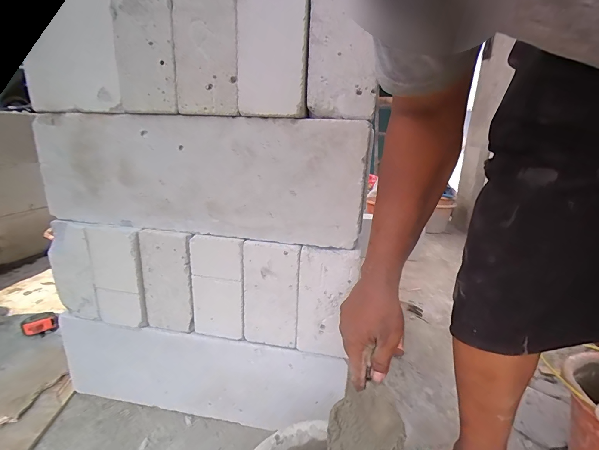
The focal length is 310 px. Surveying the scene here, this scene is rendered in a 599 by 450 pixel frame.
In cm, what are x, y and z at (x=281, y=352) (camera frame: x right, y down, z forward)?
(-3.3, 23.6, 57.3)

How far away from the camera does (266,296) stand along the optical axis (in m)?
0.548

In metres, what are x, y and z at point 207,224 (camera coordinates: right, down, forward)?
(-0.162, -0.001, 0.544)

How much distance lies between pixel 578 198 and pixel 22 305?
1.502m

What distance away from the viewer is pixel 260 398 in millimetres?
596

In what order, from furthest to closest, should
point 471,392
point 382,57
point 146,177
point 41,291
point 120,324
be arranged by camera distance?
point 41,291 > point 120,324 > point 146,177 > point 471,392 > point 382,57

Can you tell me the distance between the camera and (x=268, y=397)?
591mm

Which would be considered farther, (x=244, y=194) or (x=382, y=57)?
(x=244, y=194)

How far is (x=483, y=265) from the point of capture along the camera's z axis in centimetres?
40.0

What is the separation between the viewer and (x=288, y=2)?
17.86 inches

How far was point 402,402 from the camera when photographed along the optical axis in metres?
0.713

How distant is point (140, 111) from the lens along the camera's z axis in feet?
1.654

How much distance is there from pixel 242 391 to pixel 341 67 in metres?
0.597

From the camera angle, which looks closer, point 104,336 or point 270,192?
point 270,192

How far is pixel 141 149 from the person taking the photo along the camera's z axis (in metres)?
0.521

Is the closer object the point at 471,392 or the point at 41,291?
the point at 471,392

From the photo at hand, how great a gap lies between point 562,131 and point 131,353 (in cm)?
80.3

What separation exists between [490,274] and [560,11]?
0.303 m

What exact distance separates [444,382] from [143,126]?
866 millimetres

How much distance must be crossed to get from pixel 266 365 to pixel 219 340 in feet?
0.327

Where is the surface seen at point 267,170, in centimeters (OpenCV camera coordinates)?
(-5.1, -8.8, 49.7)

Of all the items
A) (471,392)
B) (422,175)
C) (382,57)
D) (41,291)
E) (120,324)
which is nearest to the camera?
(382,57)

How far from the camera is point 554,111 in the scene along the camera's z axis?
342 millimetres
